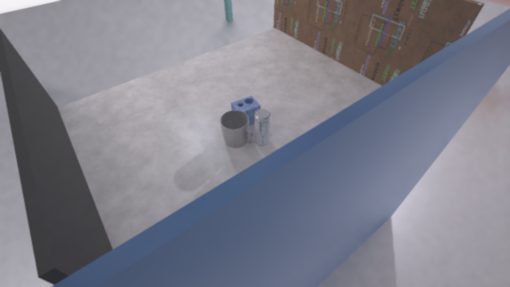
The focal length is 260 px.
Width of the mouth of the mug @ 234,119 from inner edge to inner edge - 3.8in
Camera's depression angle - 48°
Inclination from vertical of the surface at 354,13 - 0°
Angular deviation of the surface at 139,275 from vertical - 0°
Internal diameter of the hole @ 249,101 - 1.4in
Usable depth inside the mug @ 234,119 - 3.5in
